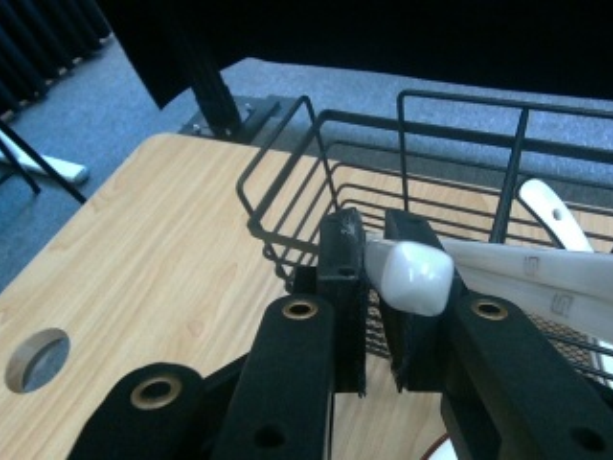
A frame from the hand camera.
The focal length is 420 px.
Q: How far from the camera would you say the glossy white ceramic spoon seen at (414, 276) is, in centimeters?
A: Roughly 7.2cm from the viewpoint.
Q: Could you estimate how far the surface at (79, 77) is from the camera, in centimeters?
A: 199.2cm from the camera.
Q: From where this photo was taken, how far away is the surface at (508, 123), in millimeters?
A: It's about 1240mm away.
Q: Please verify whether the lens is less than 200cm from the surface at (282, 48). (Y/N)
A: Y
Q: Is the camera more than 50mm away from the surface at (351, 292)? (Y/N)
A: Y
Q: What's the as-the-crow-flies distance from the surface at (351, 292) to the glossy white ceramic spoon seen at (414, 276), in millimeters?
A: Best guess: 13mm.
